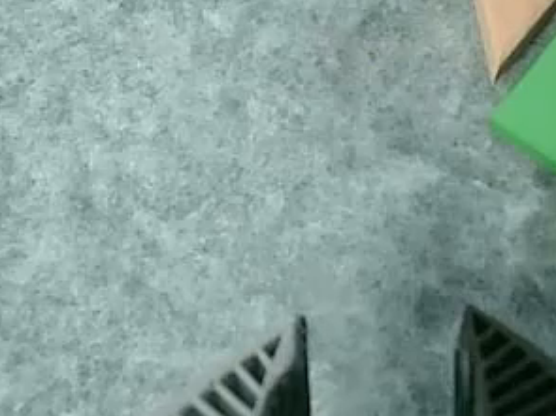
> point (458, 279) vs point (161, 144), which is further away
Point (161, 144).
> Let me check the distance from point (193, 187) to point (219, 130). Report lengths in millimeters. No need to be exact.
13 mm.
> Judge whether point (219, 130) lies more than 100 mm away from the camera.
Yes.
